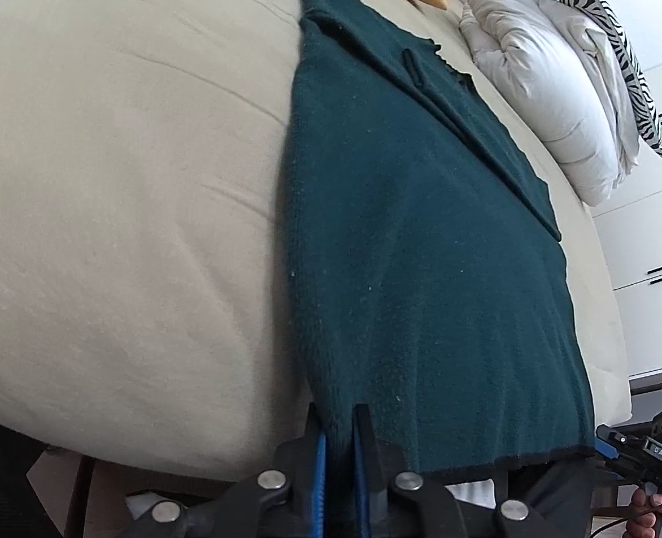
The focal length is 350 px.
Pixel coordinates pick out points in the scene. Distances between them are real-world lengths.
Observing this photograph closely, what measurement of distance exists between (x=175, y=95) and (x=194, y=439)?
15.4 centimetres

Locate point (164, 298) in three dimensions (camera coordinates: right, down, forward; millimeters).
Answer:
(-58, 9, 111)

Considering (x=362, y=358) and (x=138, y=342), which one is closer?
(x=138, y=342)

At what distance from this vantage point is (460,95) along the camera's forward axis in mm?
408

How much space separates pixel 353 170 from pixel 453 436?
0.539 feet

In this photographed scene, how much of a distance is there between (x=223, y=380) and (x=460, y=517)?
0.090m

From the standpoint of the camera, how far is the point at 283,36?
217 mm

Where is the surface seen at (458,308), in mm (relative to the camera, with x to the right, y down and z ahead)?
(83, 24, 212)

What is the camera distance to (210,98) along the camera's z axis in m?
0.155

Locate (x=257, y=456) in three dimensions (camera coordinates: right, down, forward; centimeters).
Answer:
(-2.8, 6.8, 11.2)

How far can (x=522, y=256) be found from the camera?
32.7 centimetres

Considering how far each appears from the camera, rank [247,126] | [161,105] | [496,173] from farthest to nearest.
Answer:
[496,173]
[247,126]
[161,105]

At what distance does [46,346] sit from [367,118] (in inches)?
9.23

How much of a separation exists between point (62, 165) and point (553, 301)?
0.460 metres

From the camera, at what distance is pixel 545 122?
66.6cm

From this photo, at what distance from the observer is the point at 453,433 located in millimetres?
168

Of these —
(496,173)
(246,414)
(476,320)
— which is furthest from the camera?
(496,173)

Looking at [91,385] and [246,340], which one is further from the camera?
[246,340]

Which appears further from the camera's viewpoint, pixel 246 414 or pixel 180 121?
pixel 180 121

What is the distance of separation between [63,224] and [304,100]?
0.153 meters

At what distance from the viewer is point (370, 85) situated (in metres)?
0.260

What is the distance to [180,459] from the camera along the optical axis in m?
0.099

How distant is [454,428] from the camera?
0.171 meters
